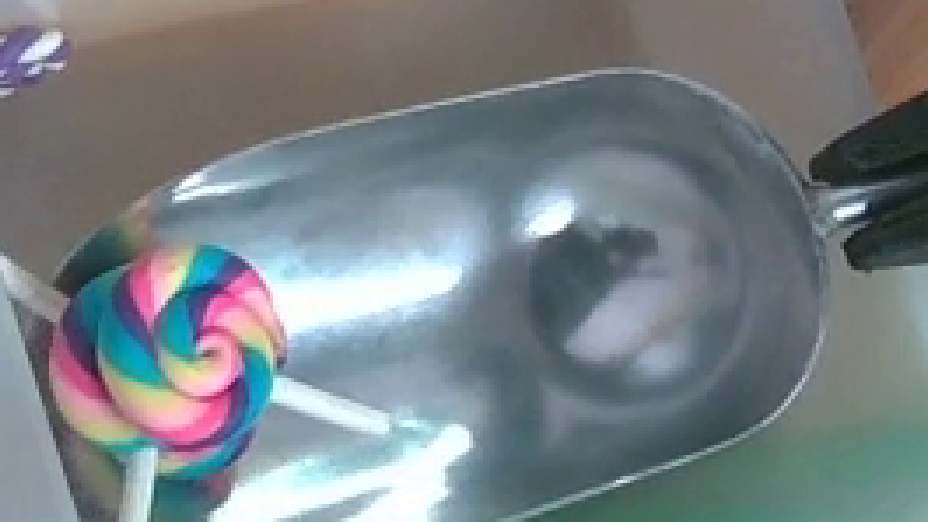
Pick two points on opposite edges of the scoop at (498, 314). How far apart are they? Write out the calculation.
True span ~ 5.6 cm
Endpoints: (438, 105), (553, 506)
Span in pixels = sqrt((553 - 438)**2 + (506 - 105)**2) = 417 px
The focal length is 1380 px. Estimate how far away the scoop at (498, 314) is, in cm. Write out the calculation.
Distance = focal length * true span / span in pixels = 1380 * 5.6 / 417 = 18.5 cm
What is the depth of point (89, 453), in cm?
16.3
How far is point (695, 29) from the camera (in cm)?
25.2
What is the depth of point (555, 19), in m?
0.257
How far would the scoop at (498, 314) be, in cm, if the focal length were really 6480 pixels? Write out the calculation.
Distance = focal length * true span / span in pixels = 6480 * 5.6 / 417 = 87.0 cm
